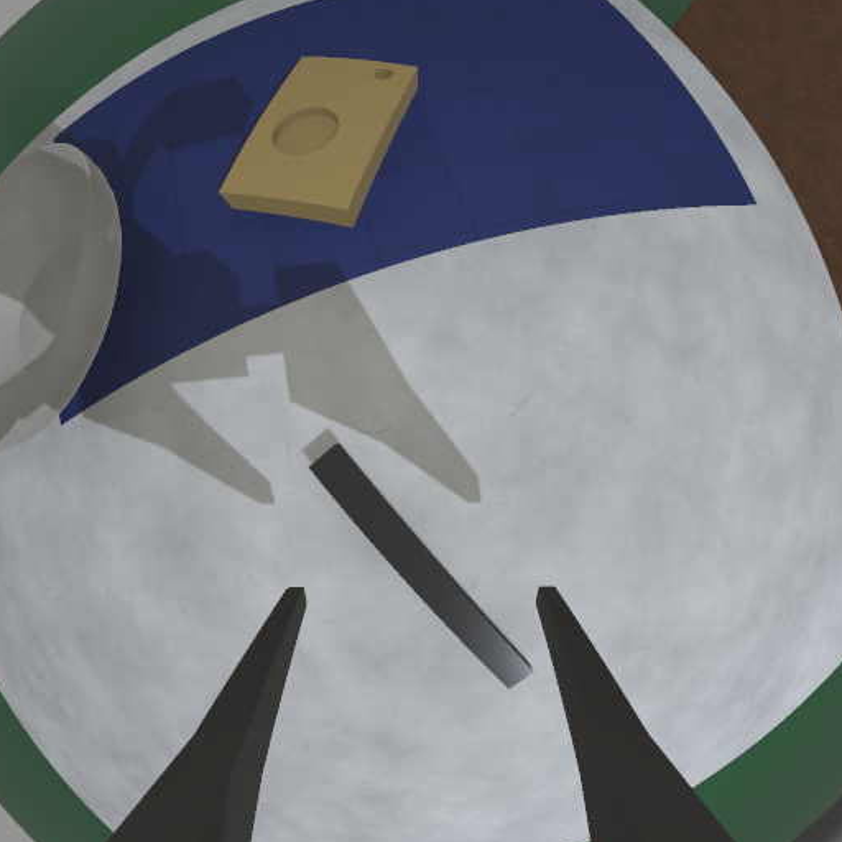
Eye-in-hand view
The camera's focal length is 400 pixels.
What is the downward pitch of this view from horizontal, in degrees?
approx. 89 degrees
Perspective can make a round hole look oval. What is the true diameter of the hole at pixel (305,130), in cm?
approx. 3.1 cm
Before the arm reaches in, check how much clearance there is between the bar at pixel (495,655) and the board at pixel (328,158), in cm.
approx. 9.3 cm
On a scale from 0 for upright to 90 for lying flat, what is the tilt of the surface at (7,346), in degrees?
approx. 57 degrees
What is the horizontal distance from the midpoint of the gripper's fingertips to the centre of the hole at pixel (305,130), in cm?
approx. 19.7 cm
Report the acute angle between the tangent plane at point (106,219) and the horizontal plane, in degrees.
approx. 82 degrees
